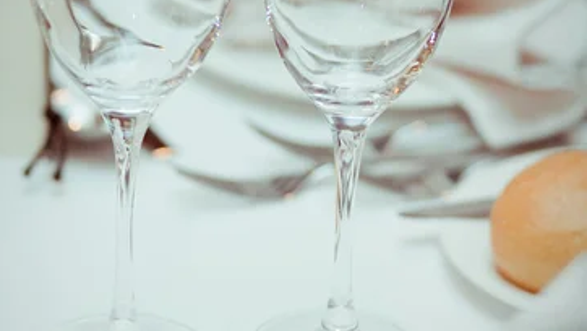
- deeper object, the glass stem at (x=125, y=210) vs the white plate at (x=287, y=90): The white plate
